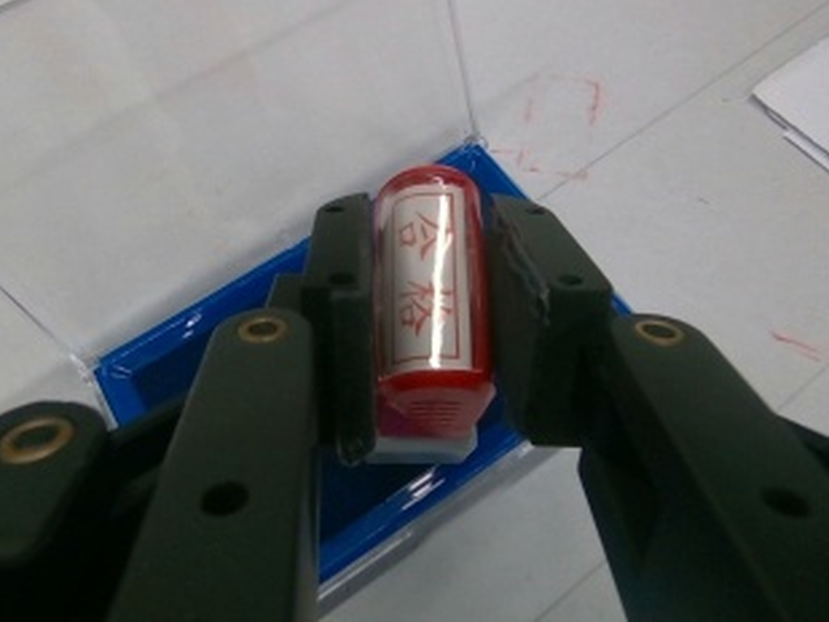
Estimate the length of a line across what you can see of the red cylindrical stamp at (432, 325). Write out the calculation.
True size: about 5.2 cm
Endpoints: (425, 167), (437, 434)
Apparent size = sqrt((437 - 425)^2 + (434 - 167)^2) = 267 px
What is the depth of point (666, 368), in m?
0.072
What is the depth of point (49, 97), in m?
0.223
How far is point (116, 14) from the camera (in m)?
0.239
